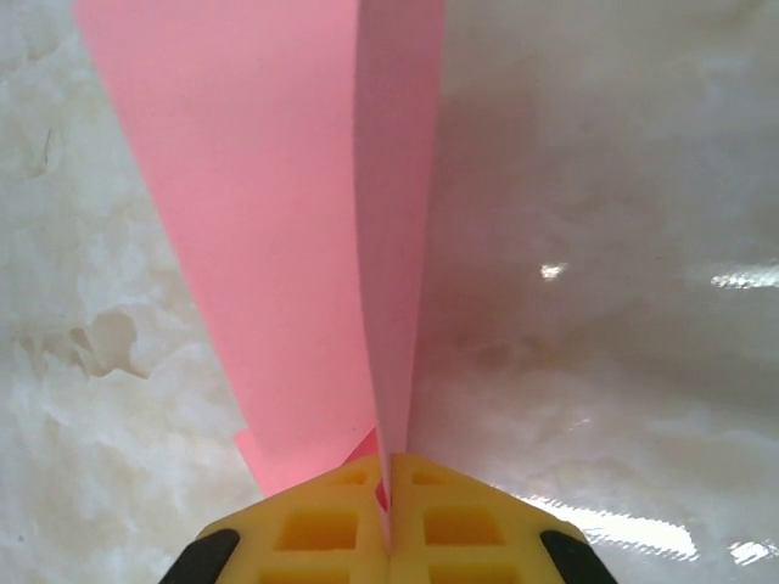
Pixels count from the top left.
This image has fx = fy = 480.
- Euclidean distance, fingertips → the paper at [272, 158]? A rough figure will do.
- 0.10 m
